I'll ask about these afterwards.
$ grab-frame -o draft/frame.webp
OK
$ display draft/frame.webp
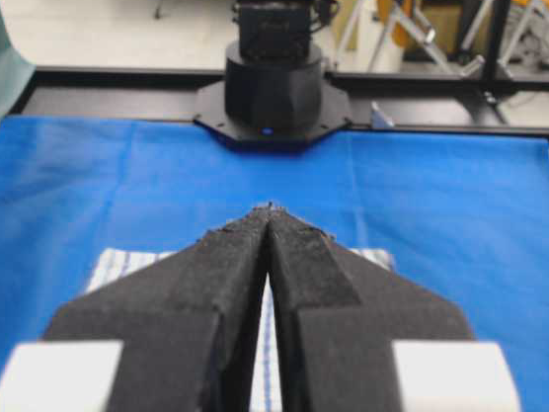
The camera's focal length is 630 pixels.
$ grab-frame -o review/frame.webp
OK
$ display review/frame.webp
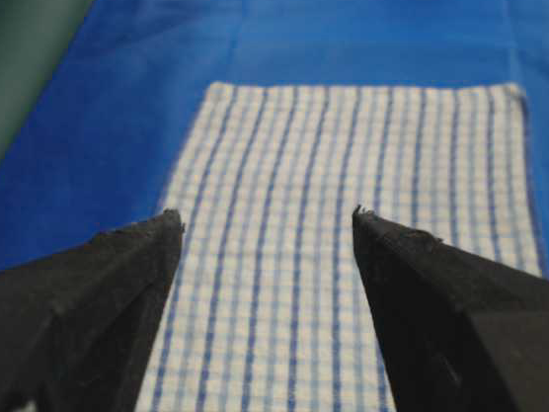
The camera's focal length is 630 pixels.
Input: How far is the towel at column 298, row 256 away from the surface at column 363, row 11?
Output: 30.2 cm
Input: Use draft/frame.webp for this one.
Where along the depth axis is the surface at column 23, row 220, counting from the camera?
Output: 61.1 cm
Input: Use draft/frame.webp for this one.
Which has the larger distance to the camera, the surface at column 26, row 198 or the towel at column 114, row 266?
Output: the surface at column 26, row 198
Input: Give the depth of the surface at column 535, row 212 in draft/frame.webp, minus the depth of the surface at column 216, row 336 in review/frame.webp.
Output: 27.4 cm
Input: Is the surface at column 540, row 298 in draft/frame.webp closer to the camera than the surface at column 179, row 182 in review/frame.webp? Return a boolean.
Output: true
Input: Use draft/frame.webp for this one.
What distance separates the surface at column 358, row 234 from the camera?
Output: 62.2 cm
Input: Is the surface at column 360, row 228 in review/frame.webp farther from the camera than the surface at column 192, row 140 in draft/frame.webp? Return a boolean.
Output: false
